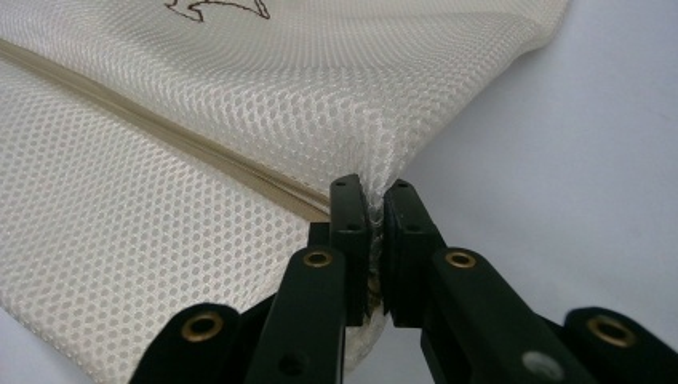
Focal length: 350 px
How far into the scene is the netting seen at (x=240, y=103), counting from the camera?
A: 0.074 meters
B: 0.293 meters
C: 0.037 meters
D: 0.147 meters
D: 0.147 meters
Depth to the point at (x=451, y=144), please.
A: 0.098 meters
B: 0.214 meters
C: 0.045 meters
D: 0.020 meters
B: 0.214 meters
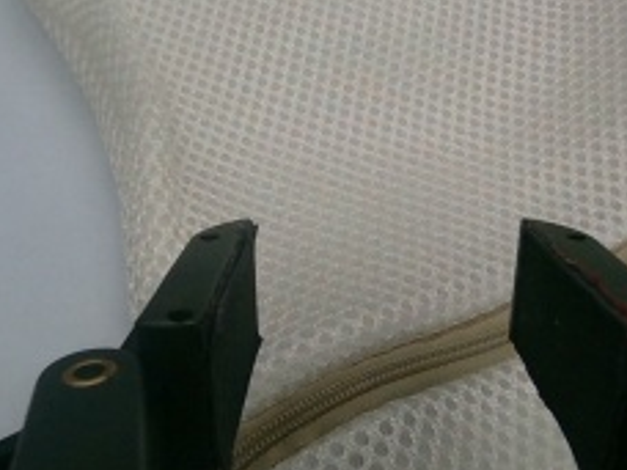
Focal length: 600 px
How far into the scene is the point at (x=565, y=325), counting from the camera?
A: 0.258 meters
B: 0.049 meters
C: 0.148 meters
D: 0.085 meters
D: 0.085 meters
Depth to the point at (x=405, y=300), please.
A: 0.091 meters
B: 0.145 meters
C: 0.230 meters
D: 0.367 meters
B: 0.145 meters
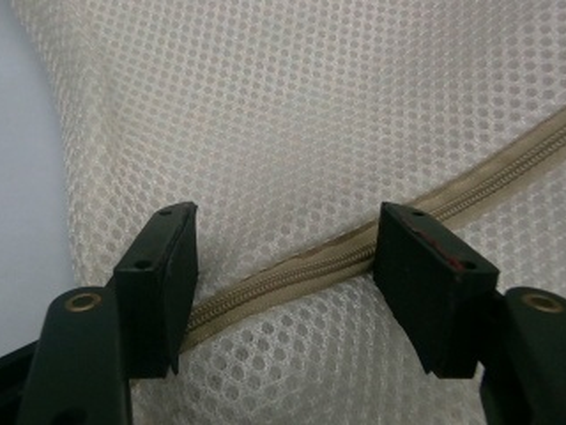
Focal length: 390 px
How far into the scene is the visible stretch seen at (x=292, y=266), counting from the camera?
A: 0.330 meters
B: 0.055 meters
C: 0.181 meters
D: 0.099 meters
D: 0.099 meters
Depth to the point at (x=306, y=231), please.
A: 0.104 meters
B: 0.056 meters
A: 0.104 meters
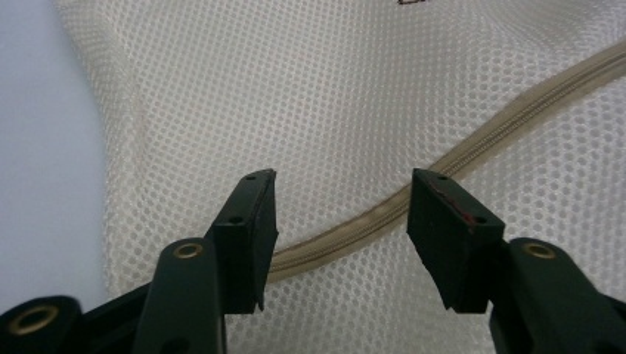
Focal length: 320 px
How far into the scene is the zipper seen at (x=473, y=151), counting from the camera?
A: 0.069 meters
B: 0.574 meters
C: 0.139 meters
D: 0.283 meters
C: 0.139 meters
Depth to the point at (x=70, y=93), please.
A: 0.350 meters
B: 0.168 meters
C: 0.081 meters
B: 0.168 meters
